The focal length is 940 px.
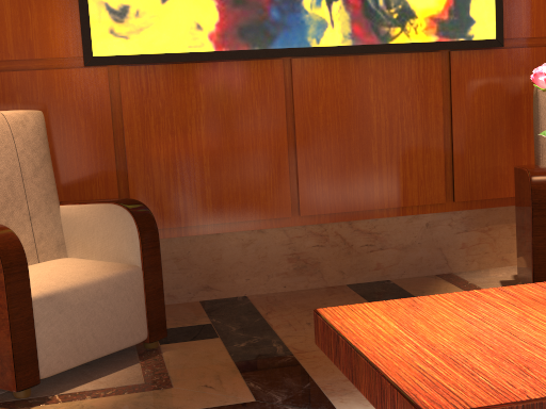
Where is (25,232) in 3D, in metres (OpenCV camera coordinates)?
(-0.96, 0.11, 3.73)

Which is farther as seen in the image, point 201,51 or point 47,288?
point 201,51

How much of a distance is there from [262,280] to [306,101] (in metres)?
0.89

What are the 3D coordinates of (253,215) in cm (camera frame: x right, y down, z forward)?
(-9, 5, 451)

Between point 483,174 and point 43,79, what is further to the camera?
point 483,174

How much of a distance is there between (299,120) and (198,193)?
584mm

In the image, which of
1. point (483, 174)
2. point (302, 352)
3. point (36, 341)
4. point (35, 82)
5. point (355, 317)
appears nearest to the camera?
point (355, 317)

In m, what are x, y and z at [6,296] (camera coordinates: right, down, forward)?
(-0.88, 0.31, 3.19)

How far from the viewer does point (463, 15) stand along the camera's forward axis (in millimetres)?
4525

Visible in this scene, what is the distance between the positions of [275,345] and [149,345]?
1.63 ft

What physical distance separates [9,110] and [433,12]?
200 centimetres

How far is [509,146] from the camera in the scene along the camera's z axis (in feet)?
15.5

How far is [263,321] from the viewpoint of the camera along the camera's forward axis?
13.5ft

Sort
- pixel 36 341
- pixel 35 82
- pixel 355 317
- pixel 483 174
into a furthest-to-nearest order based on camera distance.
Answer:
pixel 483 174 > pixel 35 82 > pixel 36 341 > pixel 355 317

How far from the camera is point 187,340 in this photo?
12.8ft

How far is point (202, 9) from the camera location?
168 inches

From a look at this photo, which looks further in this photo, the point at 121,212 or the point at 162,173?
the point at 162,173

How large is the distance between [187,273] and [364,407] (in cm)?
171

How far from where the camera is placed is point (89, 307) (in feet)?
11.4

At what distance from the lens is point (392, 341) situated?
6.07ft

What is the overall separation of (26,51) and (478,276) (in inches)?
93.9

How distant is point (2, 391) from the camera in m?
3.40

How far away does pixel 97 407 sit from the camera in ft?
10.4
